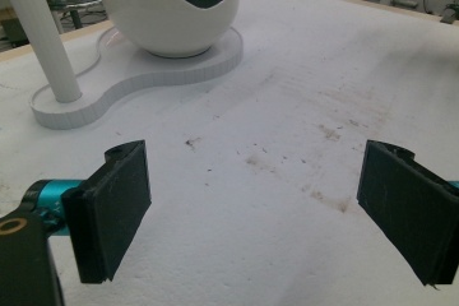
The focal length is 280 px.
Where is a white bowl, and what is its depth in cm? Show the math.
Pixel: (174, 28)
Endpoints: (117, 28), (227, 28)
Apparent size = 227 - 117 = 110 px
True size: about 10.6 cm
Distance = focal length * true size / apparent size = 280 * 10.6 / 110 = 27.0 cm
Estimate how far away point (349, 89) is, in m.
0.287
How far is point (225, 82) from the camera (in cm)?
28.6
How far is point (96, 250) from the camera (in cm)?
6.6
